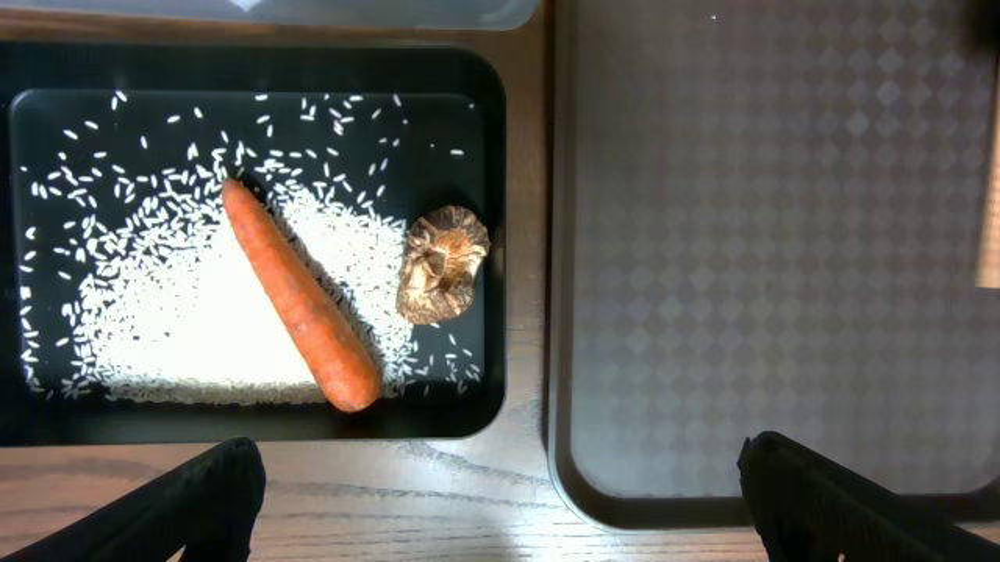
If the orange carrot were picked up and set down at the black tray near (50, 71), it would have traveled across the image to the left.
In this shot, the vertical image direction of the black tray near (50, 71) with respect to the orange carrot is up.
